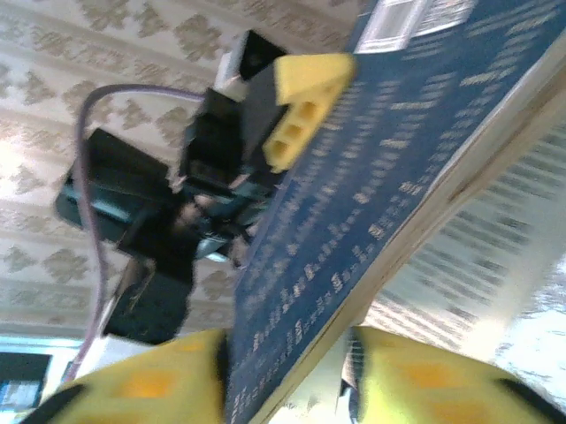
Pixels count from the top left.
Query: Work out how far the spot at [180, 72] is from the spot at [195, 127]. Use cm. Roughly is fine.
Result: About 40 centimetres, straight-line.
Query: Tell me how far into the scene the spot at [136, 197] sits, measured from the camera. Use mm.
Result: Close to 238 millimetres.
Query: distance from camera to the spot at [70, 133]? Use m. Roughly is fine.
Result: 0.53 metres from the camera.
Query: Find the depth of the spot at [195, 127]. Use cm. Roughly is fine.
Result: It's about 20 centimetres away.
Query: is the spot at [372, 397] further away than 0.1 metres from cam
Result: No
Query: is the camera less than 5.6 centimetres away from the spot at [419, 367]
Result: No
